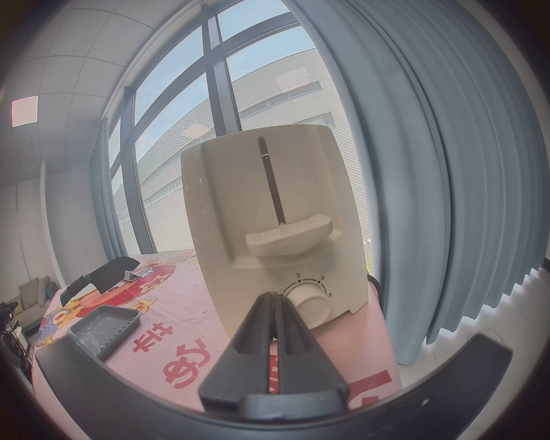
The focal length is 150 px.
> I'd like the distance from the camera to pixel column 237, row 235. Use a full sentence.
The camera is separated from pixel column 237, row 235 by 3.5 in.
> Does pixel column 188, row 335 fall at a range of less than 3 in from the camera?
no
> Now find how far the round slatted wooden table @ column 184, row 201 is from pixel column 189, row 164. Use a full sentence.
There isn't a round slatted wooden table in this view.
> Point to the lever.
column 289, row 234
